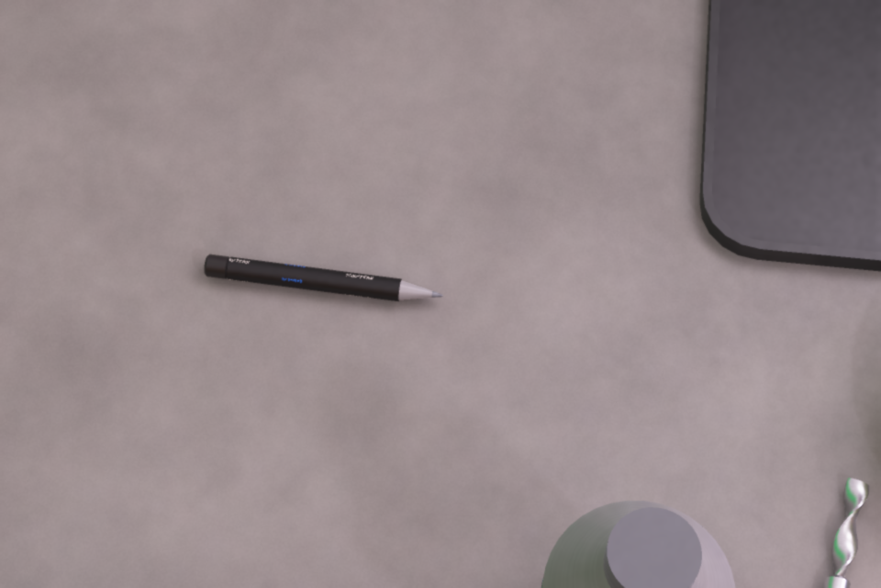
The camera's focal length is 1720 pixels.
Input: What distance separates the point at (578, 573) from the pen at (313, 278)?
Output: 22.1 cm
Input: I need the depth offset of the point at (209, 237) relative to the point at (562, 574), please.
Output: 18.1 cm
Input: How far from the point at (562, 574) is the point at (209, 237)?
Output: 25.9 cm
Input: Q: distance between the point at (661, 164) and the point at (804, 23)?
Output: 10.3 cm
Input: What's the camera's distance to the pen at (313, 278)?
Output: 74.0 cm
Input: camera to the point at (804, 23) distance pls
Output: 80.5 cm
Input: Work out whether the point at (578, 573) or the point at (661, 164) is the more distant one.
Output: the point at (661, 164)
